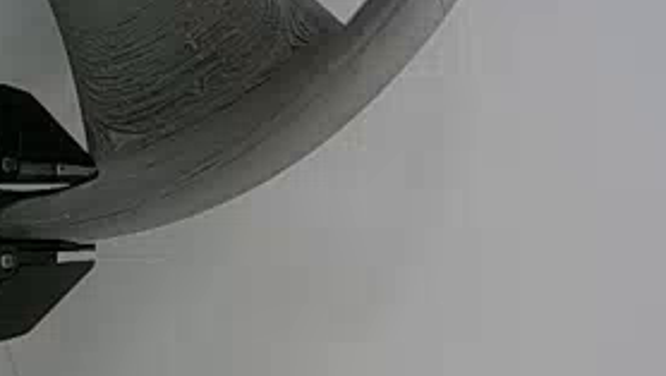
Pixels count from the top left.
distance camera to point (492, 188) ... 0.23 m
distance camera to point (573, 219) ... 0.23 m
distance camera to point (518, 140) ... 0.23 m
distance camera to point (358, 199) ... 0.25 m
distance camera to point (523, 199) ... 0.23 m
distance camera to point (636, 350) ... 0.22 m
